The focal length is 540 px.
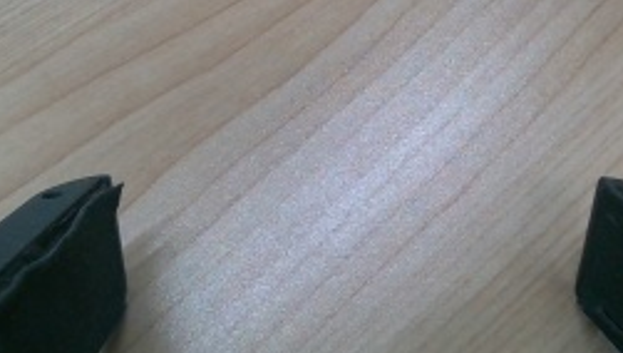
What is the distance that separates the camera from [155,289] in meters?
0.100

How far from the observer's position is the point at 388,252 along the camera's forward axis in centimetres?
10.3

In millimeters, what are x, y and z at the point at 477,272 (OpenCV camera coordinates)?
(32, 18, 102)

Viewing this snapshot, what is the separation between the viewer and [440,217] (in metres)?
0.107

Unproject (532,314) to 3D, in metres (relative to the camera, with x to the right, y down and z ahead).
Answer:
(0.041, 0.026, 0.098)

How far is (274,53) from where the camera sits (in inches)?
4.96

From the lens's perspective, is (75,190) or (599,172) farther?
(599,172)

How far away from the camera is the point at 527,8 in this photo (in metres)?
0.132

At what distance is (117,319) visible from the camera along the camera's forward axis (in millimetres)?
95

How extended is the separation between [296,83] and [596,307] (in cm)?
7.5

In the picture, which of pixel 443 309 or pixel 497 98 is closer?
pixel 443 309

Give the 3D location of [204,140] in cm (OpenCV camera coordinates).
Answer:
(-2.3, -0.7, 11.5)

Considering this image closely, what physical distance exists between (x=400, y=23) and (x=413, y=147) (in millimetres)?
34

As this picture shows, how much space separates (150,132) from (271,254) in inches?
1.51

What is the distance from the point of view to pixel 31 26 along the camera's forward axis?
0.426 ft

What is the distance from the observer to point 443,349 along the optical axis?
95 millimetres

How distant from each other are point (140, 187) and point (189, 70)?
0.099 ft

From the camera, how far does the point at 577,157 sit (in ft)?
0.371

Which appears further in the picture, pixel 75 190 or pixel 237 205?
pixel 237 205

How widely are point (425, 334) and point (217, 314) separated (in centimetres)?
3.8
